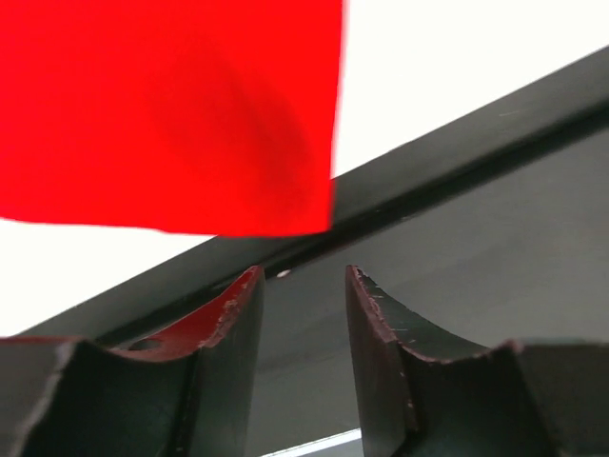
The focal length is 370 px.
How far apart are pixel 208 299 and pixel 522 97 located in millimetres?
196

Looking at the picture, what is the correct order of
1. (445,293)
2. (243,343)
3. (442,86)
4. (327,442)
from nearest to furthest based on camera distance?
1. (243,343)
2. (442,86)
3. (445,293)
4. (327,442)

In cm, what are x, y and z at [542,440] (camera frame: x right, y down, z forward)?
(2.0, 1.8, 3.2)

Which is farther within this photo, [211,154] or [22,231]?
[22,231]

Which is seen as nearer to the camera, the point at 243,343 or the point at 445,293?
the point at 243,343

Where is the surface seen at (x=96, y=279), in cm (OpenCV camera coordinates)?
(-13.1, 3.0, 23.0)

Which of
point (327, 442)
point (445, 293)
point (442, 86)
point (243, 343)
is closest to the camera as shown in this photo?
point (243, 343)

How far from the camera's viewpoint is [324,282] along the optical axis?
0.684ft

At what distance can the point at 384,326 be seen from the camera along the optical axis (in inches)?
3.43

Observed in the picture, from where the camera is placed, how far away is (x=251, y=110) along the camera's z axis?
0.18m

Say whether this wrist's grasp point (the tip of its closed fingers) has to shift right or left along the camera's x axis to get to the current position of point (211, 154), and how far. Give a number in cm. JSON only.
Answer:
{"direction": "left", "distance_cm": 4.7}

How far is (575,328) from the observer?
202mm

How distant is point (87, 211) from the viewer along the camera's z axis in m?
0.21

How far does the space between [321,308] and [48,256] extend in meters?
0.17

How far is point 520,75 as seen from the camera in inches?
6.53

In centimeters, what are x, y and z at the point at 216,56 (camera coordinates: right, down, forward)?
(-4.3, -8.2, 17.2)

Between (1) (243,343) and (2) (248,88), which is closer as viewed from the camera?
(1) (243,343)

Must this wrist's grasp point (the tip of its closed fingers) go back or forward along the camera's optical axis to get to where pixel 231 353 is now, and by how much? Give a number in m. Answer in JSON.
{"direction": "back", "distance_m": 0.061}

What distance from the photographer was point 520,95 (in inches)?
6.63

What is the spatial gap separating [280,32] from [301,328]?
0.515 feet

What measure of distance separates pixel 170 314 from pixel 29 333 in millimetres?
108

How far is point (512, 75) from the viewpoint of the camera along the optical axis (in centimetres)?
16.6

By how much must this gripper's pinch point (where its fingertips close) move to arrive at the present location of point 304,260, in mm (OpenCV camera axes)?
(0, -2, 57)

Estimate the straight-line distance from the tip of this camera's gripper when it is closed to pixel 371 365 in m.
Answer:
0.06

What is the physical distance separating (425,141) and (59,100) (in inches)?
7.35

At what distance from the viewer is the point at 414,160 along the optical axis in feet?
0.60

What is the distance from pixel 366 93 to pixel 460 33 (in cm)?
4.7
